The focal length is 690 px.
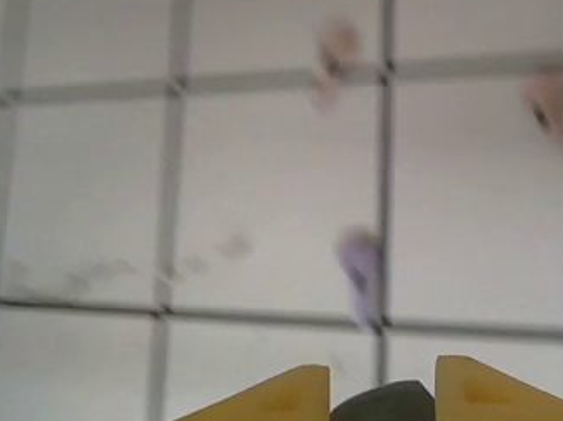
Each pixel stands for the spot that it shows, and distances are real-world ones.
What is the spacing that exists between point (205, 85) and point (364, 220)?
0.319ft

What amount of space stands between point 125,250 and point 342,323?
4.24 inches

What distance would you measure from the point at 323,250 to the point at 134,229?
92 mm

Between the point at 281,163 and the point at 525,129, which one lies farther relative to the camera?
the point at 281,163

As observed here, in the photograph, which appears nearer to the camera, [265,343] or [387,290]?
[387,290]

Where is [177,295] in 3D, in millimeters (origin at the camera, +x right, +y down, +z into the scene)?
(-44, 36, 306)

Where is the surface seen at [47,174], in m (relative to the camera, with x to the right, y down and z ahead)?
(-0.111, -0.018, 0.344)

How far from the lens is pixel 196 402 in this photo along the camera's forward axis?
298 mm

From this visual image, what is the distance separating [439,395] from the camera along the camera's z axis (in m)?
0.079

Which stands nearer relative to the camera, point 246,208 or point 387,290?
point 387,290

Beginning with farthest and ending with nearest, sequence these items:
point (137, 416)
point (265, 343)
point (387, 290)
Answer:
point (137, 416) > point (265, 343) > point (387, 290)

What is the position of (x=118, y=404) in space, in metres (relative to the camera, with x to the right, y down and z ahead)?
(-0.069, 0.083, 0.315)

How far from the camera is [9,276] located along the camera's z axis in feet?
1.141

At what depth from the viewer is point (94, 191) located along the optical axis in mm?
330

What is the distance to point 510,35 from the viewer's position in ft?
0.823

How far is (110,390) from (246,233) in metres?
0.094

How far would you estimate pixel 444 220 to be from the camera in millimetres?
257

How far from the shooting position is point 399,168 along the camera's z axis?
0.874ft

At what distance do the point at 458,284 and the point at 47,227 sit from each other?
0.197m

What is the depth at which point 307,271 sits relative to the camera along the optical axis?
280mm

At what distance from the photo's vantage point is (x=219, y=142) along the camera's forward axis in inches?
11.94

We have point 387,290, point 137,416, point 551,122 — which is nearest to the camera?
point 551,122

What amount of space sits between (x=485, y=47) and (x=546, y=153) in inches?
1.88
